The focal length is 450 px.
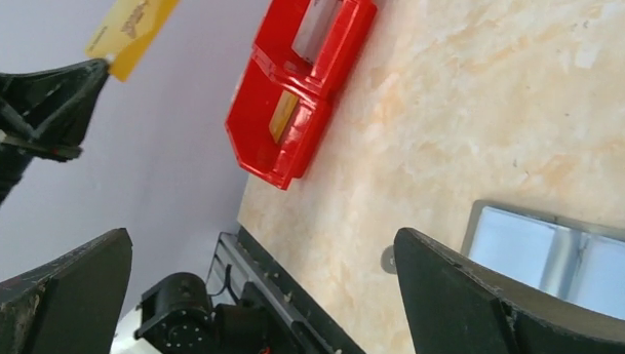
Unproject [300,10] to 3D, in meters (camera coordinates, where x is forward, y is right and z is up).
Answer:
(0.605, -0.018, 0.227)

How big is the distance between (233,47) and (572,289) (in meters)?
0.672

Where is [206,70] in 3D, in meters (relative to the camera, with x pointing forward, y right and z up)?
(0.763, -0.187, 0.187)

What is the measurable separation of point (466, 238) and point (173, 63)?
597 mm

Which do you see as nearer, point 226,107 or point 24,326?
point 24,326

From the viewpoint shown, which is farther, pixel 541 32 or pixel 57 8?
pixel 57 8

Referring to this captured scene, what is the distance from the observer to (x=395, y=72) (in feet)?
1.421

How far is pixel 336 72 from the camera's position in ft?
1.613

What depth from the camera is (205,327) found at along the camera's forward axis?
0.471m

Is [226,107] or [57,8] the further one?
[226,107]

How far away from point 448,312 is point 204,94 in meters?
0.719

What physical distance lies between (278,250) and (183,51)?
392 millimetres

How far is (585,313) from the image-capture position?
0.283ft

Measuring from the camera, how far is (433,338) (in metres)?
0.118

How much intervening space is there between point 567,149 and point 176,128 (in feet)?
2.066

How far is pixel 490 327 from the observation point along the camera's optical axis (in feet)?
0.291

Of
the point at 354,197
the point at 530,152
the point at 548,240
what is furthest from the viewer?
the point at 354,197

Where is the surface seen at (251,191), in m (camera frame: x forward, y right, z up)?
(0.725, -0.101, -0.023)

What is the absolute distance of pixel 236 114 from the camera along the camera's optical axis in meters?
0.645

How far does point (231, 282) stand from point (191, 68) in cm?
36.9

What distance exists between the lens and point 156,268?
783 millimetres

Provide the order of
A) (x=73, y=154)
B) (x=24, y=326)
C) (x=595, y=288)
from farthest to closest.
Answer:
(x=73, y=154) → (x=595, y=288) → (x=24, y=326)

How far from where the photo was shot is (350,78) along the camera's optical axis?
0.511m
